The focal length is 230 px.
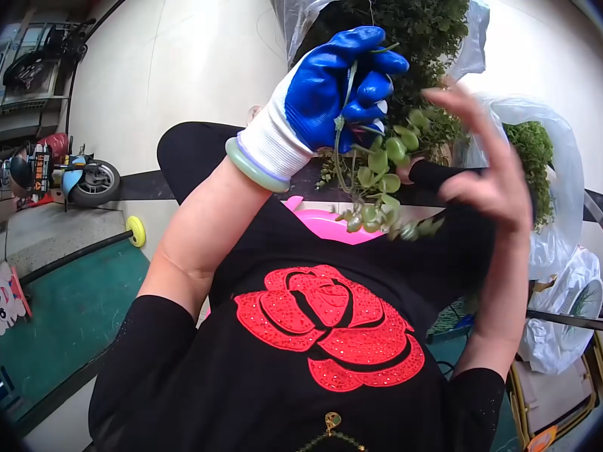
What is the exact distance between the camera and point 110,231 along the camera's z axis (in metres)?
1.08

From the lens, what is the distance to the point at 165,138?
1.169ft

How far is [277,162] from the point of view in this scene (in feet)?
0.63

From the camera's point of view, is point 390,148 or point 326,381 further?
point 390,148

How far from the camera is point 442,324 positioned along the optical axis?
0.65m

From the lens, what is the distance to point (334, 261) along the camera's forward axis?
361mm

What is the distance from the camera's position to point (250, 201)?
0.22 m

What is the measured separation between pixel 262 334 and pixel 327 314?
6.8 cm

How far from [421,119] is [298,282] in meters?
0.22

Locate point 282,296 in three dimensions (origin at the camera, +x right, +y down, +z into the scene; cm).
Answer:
(-1.8, 7.0, 22.1)

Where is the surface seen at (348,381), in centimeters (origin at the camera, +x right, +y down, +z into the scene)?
(4.1, 13.9, 16.9)

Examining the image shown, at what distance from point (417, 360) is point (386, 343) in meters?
0.04

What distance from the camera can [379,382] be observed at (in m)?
0.16

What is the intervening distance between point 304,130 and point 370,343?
0.20 meters

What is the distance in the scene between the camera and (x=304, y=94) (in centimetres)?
15.2

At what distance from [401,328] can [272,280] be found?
16.4 cm

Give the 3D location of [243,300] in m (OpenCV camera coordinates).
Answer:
(-0.056, 0.072, 0.210)

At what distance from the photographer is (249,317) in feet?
0.61

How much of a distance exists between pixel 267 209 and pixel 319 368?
0.34 meters
